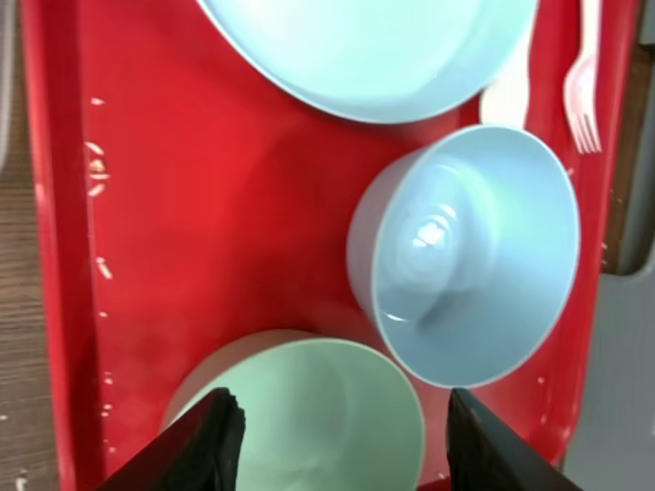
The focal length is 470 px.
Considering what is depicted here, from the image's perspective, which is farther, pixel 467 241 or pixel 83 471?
pixel 467 241

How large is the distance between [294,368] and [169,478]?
0.549ft

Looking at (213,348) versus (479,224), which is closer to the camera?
(213,348)

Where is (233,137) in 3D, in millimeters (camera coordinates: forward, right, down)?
(199, -39, -45)

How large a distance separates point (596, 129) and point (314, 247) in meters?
0.190

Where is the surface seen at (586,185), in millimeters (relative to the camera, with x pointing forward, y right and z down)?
(285, 161, -37)

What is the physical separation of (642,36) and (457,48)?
0.154 m

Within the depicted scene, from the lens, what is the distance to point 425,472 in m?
0.276

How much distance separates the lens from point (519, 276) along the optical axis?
237mm

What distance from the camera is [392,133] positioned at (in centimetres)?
22.9

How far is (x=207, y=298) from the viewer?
0.206m

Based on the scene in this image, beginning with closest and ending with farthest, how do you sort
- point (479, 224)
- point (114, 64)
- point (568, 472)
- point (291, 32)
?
point (114, 64)
point (291, 32)
point (479, 224)
point (568, 472)

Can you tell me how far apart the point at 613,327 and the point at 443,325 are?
0.150m

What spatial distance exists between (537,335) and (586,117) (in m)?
0.139

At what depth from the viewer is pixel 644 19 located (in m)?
0.290

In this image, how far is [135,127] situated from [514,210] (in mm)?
180

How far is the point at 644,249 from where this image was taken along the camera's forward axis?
29.8cm

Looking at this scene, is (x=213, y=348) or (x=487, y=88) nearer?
(x=213, y=348)

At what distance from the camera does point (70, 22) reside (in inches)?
6.56

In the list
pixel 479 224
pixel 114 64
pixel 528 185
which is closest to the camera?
pixel 114 64

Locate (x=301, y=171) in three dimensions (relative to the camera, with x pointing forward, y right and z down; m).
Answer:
(0.214, -0.012, -0.034)

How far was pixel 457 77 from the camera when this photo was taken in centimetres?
22.9

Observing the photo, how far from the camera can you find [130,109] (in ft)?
0.595
